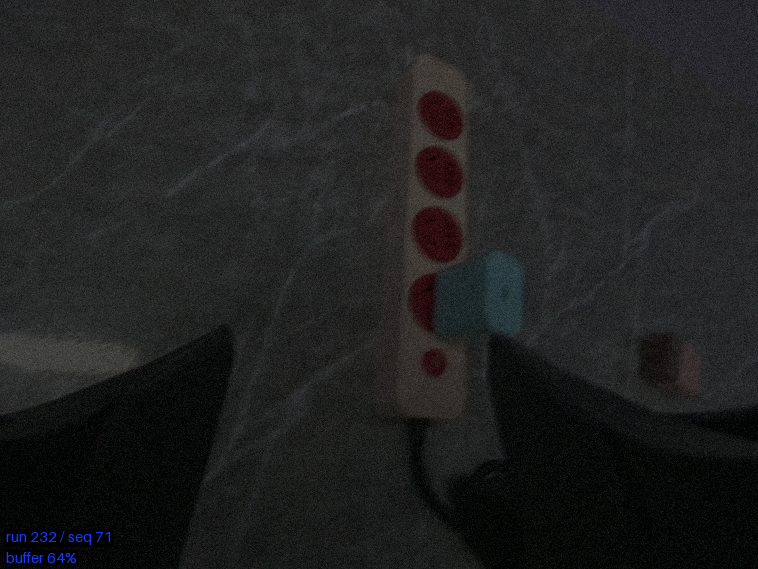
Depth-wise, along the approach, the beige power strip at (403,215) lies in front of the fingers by 0.137 meters.
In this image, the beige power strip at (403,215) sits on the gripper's right.
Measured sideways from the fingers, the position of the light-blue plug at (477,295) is 0.057 meters to the right.
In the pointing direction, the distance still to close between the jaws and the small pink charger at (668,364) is 0.113 meters.
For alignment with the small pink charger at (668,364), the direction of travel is right.
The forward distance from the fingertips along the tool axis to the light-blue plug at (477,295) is 0.068 meters.
